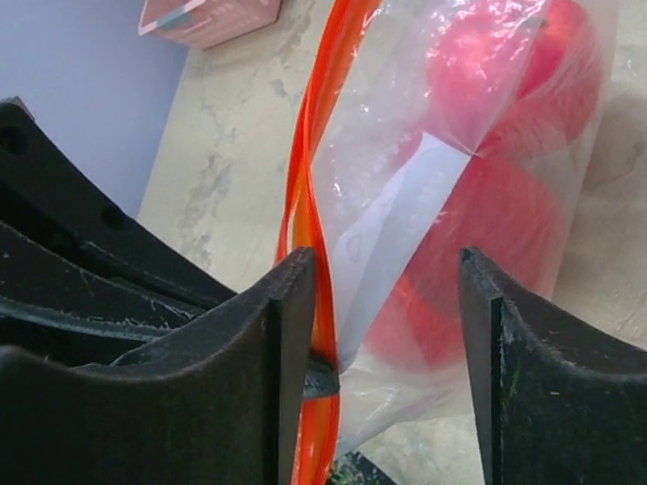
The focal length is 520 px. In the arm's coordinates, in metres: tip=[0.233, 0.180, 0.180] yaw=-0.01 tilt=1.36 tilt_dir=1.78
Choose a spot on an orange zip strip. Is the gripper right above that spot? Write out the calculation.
Orange zip strip: pixel (314, 452)
Where the gripper would land: (622, 318)
Gap right in the image: about -0.040 m
Gap up in the image: about -0.054 m
Image right, in the arm's axes = (cos(yaw), sin(yaw)) = (cos(-0.01), sin(-0.01)) = (1.000, -0.010)
Image up, in the arm's axes = (-sin(yaw), cos(yaw)) = (0.010, 1.000)
Move = gap right * image right + gap up * image up = -0.040 * (1.000, -0.010) + (-0.054) * (0.010, 1.000) = (-0.041, -0.054) m
Target = tip + move = (0.233, 0.180) + (-0.041, -0.054) = (0.192, 0.126) m
Length of the move = sqrt((-0.041)^2 + (-0.054)^2) = 0.068 m
Lined up (within 0.02 m)? 0.068 >= 0.02, so no
